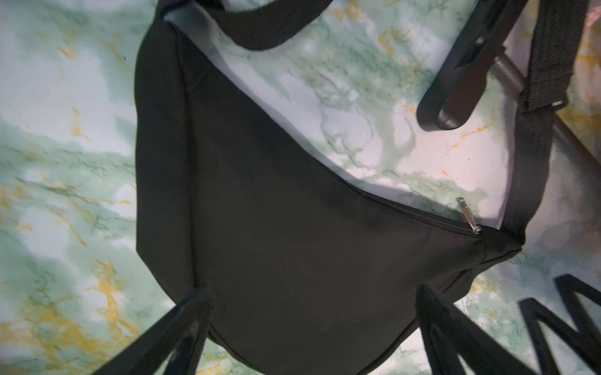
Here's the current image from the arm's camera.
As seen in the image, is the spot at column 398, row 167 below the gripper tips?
No.
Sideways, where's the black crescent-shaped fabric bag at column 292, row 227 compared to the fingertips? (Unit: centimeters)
Just about 1.4cm left.
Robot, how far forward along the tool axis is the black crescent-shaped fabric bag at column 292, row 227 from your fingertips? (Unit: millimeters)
Approx. 70mm.
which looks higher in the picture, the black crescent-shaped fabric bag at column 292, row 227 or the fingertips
In the picture, the black crescent-shaped fabric bag at column 292, row 227 appears higher than the fingertips.
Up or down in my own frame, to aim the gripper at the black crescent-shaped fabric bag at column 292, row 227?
Move the gripper down.
